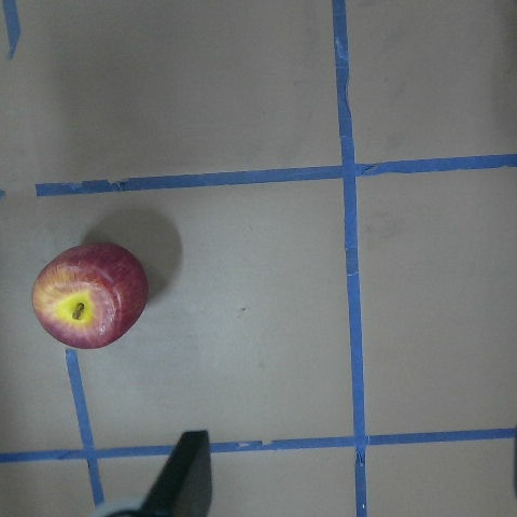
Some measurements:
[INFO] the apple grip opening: 0.08 meters
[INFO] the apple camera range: 0.35 meters
